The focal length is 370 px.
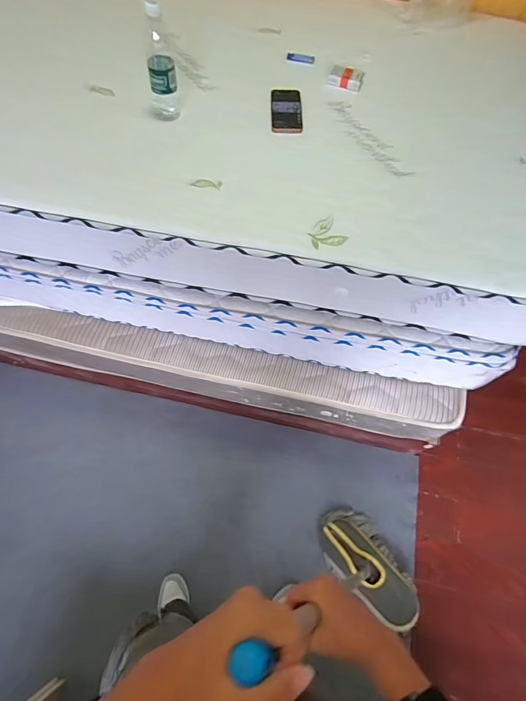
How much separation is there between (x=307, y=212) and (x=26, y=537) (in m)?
1.365

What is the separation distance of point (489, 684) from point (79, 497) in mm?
1455

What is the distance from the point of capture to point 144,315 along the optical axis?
1126mm

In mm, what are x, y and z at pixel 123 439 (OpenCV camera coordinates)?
(-541, 346, 1434)

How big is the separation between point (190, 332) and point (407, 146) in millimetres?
765

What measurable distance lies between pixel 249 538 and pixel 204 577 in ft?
0.636

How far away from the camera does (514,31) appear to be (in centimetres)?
108.3

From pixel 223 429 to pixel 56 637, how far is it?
82.5 cm

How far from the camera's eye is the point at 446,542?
1289 mm

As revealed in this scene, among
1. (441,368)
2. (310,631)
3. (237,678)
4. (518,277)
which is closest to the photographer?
(237,678)

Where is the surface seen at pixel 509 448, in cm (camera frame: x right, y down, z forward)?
(91.2, 36.4, 136.8)

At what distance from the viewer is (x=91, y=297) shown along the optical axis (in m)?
1.093

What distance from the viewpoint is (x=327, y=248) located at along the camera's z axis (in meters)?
0.767

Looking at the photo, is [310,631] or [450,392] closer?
[310,631]

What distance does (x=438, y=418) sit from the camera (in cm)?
106.4

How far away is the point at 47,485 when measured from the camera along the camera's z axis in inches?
51.98

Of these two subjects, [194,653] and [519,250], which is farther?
[519,250]

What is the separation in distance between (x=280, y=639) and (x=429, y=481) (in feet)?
4.150

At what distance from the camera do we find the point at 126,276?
37.41 inches

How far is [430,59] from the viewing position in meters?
1.008

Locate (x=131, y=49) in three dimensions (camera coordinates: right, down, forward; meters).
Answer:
(-0.362, -0.829, 1.018)

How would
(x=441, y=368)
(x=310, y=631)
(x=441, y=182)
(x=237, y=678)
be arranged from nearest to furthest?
(x=237, y=678), (x=310, y=631), (x=441, y=182), (x=441, y=368)
